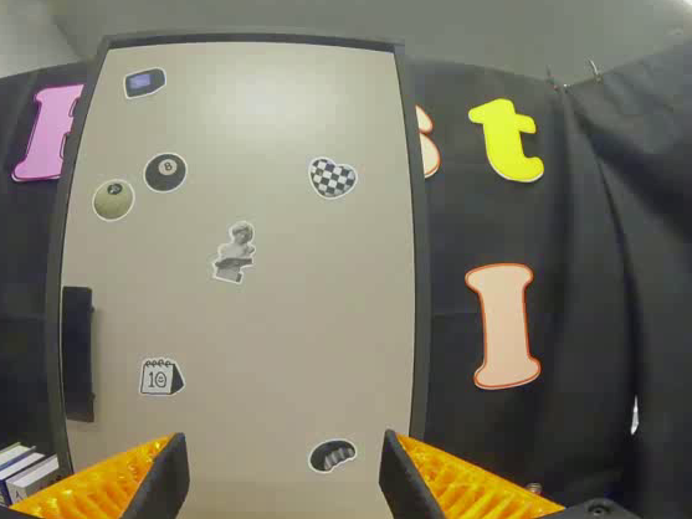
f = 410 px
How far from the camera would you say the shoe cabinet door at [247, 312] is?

37.0 centimetres

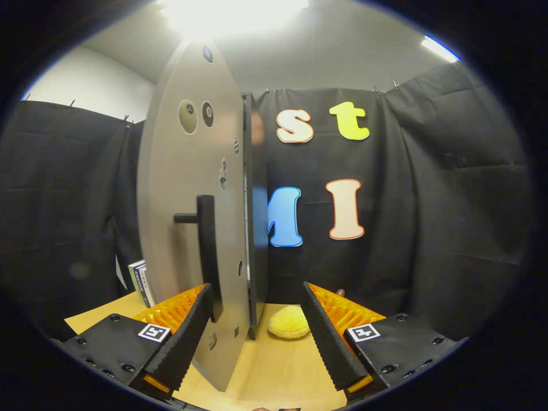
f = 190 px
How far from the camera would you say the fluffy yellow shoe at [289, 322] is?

57.0 centimetres

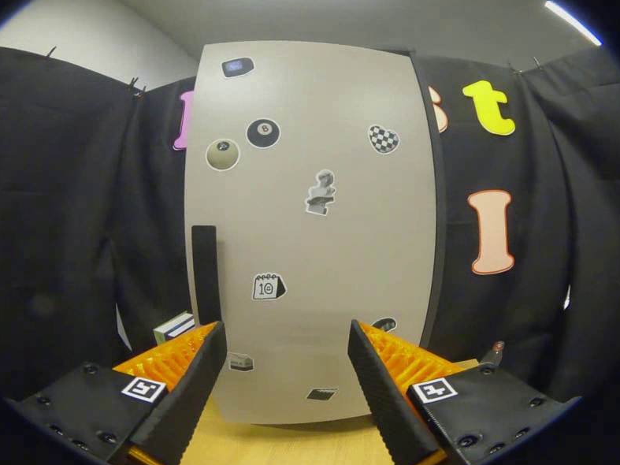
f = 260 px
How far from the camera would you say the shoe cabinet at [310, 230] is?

30.8 centimetres

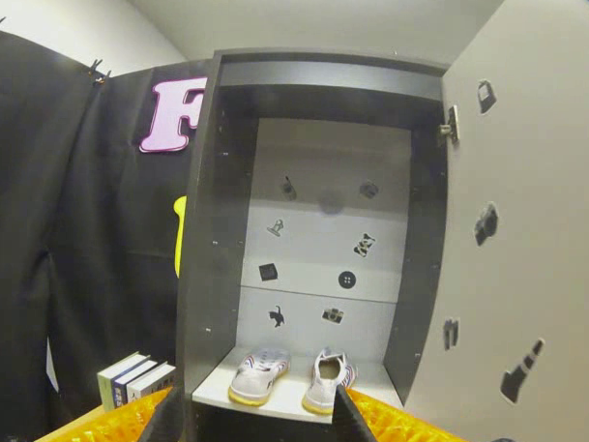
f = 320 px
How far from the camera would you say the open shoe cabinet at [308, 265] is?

68.1 centimetres

